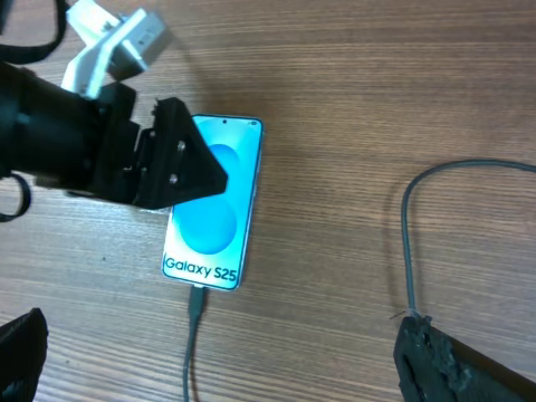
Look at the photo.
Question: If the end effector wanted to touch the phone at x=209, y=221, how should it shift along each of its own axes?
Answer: 12 millimetres to the left, 74 millimetres down and 202 millimetres forward

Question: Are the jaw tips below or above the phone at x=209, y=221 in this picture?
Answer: below

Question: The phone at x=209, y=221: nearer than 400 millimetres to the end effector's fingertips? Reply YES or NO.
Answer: YES

